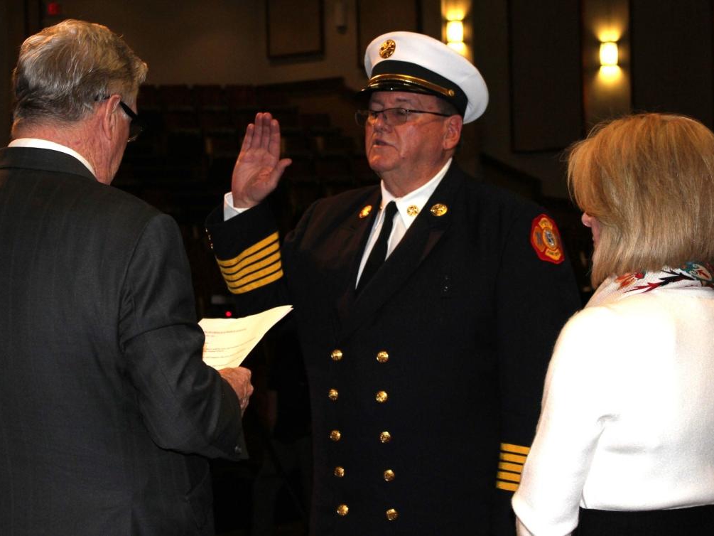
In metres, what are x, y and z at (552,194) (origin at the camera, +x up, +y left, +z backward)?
(0.85, -2.26, -10.77)

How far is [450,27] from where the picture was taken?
11.2 meters

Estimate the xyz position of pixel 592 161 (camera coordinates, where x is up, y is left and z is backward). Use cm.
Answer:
(17, -38, -151)

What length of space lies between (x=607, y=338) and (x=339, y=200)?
100 cm

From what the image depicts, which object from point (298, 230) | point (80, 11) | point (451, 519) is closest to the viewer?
point (451, 519)

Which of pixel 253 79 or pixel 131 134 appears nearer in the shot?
pixel 131 134

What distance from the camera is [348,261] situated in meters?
2.05

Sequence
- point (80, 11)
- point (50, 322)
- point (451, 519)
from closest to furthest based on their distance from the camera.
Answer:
point (50, 322) < point (451, 519) < point (80, 11)

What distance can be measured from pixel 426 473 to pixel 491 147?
9.82 metres

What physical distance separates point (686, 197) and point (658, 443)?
1.24 feet

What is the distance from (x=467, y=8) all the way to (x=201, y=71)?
14.5 feet

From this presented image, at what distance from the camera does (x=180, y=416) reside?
1.40 meters

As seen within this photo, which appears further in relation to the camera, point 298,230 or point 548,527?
point 298,230

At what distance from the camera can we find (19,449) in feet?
4.67

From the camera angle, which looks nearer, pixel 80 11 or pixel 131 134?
pixel 131 134

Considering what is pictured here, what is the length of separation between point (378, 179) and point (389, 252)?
7803 mm

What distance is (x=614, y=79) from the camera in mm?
10169

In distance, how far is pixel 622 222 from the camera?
147cm

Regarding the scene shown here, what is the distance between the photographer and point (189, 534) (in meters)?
1.51

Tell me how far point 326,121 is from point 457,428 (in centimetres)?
1040

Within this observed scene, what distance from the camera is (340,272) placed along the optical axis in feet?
6.73

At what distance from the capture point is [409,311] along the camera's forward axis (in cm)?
194

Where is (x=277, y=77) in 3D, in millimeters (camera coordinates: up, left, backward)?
(2813, 1174, -13617)
